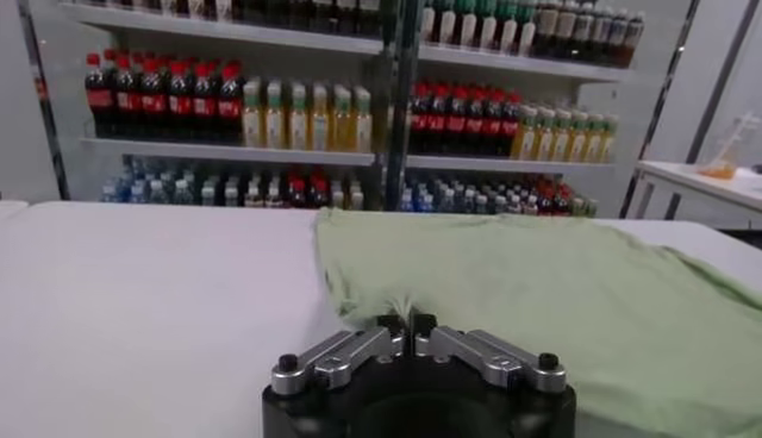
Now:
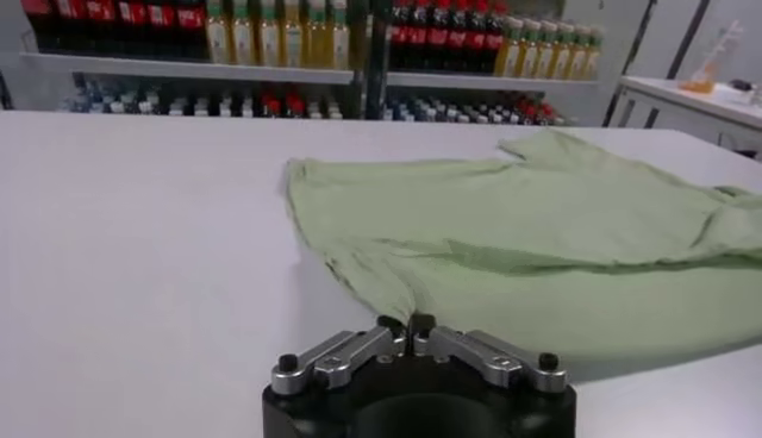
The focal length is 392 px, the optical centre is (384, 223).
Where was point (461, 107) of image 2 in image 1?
[479, 187]
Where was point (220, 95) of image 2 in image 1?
[250, 174]
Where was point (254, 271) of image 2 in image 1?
[252, 376]
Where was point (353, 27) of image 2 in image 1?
[375, 116]
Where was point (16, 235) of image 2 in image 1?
[38, 329]
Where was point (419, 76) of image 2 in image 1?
[438, 160]
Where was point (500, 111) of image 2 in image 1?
[518, 191]
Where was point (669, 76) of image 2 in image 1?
[689, 161]
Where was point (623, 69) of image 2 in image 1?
[639, 154]
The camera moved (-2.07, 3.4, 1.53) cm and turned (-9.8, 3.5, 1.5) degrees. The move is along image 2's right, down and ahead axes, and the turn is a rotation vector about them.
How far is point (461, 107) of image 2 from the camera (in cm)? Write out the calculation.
Same point in image 1: (479, 187)
Lens distortion: small
Without the rotation = (479, 187) rotated by (9.8, -3.5, -1.5) degrees = (455, 116)
Disparity in y = 116 - 107 = 9 px, too small to triangulate
Depth: about 162.0 cm
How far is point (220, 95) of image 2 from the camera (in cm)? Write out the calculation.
Same point in image 1: (250, 174)
Lens distortion: small
Without the rotation = (250, 174) rotated by (9.8, -3.5, -1.5) degrees = (215, 106)
Disparity in y = 106 - 95 = 11 px
Pixels from centre = 106 - 223 = -117 px
Depth = (focal length * move down - pixels from centre * move ahead) / disparity = (392 * 3.4 - (-117) * 1.53) / 11 = (1332.8 - (-179.01)) / 11 = 1511.81 / 11 = 137.4 cm
